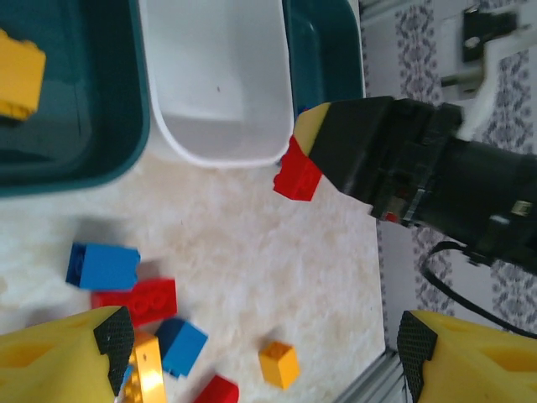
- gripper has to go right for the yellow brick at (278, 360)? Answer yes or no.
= yes
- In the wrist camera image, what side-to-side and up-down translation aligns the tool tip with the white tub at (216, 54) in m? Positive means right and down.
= [-0.054, -0.061]
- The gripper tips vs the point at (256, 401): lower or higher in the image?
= higher
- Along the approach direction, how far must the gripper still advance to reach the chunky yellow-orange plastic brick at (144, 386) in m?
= 0.097
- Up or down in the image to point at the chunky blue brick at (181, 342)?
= down
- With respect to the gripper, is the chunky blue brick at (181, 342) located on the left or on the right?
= left
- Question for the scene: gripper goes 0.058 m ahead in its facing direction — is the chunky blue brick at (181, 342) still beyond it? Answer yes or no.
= yes
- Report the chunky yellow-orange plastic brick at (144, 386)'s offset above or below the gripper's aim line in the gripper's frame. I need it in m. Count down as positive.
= 0.167
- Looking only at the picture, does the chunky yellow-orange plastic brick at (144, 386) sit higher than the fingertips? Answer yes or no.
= no
